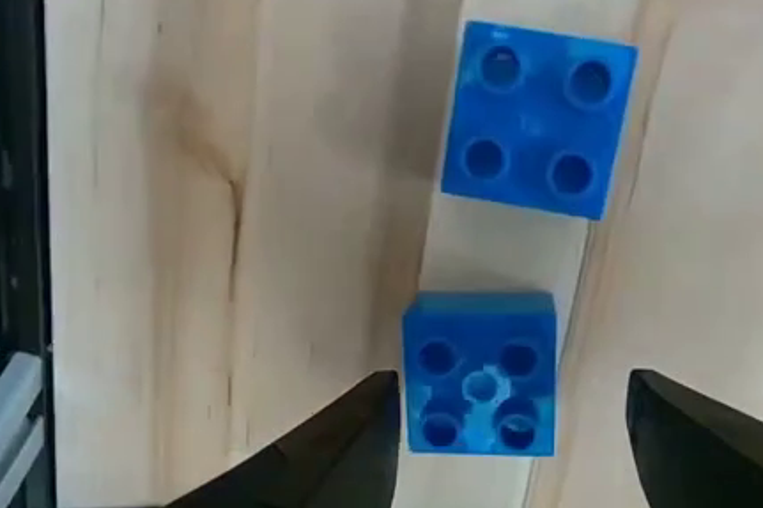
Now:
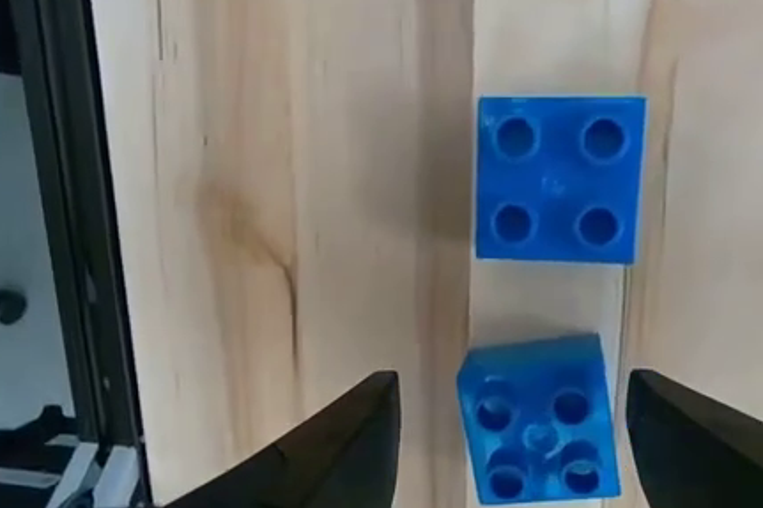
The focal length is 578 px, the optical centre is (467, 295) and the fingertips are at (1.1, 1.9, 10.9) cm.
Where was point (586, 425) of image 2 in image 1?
[530, 380]
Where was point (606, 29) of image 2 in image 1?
out of view
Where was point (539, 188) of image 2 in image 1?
[517, 125]
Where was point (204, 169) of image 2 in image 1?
[154, 59]
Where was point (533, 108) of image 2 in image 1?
[523, 40]
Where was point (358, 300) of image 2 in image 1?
[307, 226]
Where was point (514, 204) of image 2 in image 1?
[488, 139]
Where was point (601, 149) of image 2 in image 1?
[586, 93]
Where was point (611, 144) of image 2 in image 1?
[597, 89]
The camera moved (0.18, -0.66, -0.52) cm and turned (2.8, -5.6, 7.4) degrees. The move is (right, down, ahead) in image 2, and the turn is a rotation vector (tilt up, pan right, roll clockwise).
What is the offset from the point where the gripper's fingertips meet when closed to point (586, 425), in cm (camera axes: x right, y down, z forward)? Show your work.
In image 1: (530, 380)
Lens distortion: small
Corrected for the turn = (530, 380) rotated by (-2.8, 5.6, -7.4) degrees = (601, 398)
Shift in y = 398 − 425 = -27 px
Pixels from centre = 398 − 295 = 103 px
Depth = (focal length × move down − pixels from centre × move ahead) / shift = (578 × (-0.66) − 103 × (-0.52)) / (-27) = (-381.48 − (-53.56)) / (-27) = -327.92 / (-27) = 12.1 cm
Right of the camera = (x − centre x) × depth / focal length = (586 − 467) × 12.1 / 578 = 2.5 cm
Down from the camera = (y − centre y) × depth / focal length = (425 − 295) × 12.1 / 578 = 2.7 cm
From the fingertips = (right, down, depth) − fingertips = (2.5, 2.7, 12.1) − (1.1, 1.9, 10.9) = (1.4, 0.8, 1.2) cm
If I closed now, would that point be between the fingertips? maybe
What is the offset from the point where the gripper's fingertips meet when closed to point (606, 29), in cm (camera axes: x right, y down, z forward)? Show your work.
In image 1: out of view, so can't triangulate
Depth by eye ≈ 12.0 cm
Right of the camera = (x − centre x) × depth / focal length = (606 − 467) × 12.0 / 578 = 2.9 cm
Down from the camera = (y − centre y) × depth / focal length = (29 − 295) × 12.0 / 578 = -5.5 cm
From the fingertips = (right, down, depth) − fingertips = (2.9, -5.5, 12.0) − (1.1, 1.9, 10.9) = (1.8, -7.4, 1.1) cm
If I closed now, would that point be between the fingertips? no
